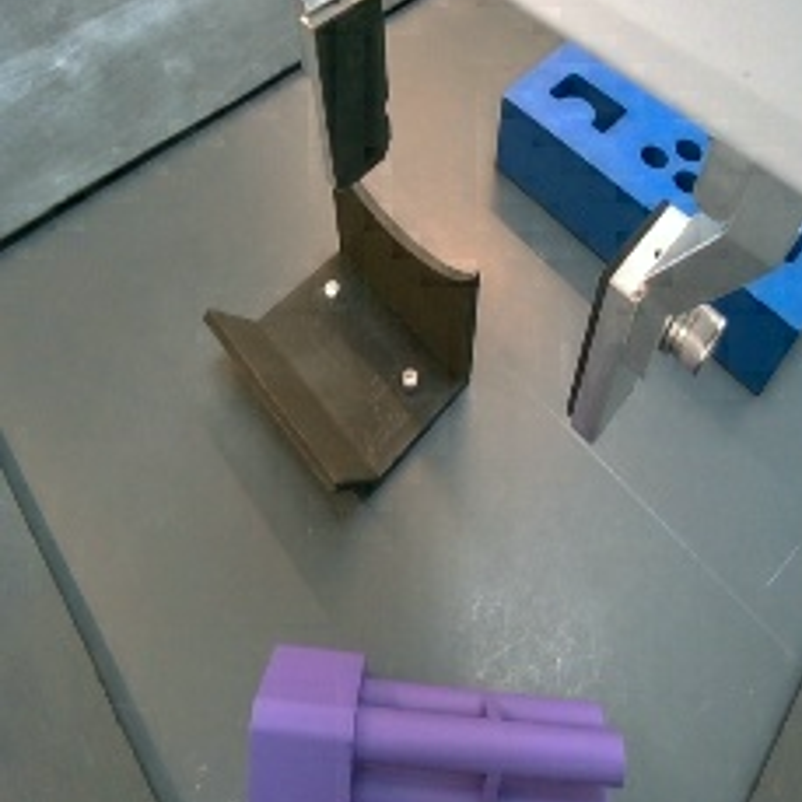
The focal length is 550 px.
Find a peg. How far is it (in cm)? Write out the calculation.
Position in the image: (422, 747)
Edges: (250, 731), (614, 731)
Span in pixels = 614 - 250 = 364 px
Real span ≈ 14.6 cm
Distance = focal length · real span / span in pixels = 550 · 14.6 / 364 = 22.1 cm
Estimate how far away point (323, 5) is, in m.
0.147
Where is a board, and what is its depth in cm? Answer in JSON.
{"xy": [593, 152], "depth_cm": 37.0}
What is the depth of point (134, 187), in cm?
41.7
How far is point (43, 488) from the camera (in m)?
0.305
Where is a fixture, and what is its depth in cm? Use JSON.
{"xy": [355, 355], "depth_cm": 34.3}
